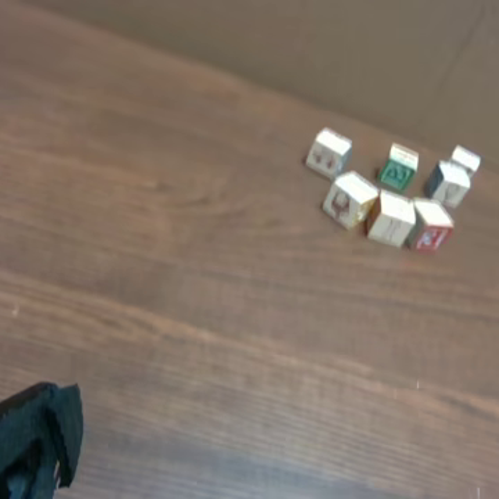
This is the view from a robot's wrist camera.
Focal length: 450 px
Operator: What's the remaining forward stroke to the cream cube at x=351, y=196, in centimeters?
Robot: approx. 27.0 centimeters
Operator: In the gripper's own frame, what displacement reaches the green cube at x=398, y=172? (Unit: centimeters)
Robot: 10.8 centimeters to the right, then 5.3 centimeters down, then 36.1 centimeters forward
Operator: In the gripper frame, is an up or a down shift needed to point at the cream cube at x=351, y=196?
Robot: down
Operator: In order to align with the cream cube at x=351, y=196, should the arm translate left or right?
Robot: right
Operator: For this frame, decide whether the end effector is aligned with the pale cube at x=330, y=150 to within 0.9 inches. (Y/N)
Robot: N
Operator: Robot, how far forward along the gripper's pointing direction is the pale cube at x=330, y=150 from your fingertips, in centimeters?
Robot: approx. 33.6 centimeters
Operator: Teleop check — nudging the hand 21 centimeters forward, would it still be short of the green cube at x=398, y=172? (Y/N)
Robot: Y
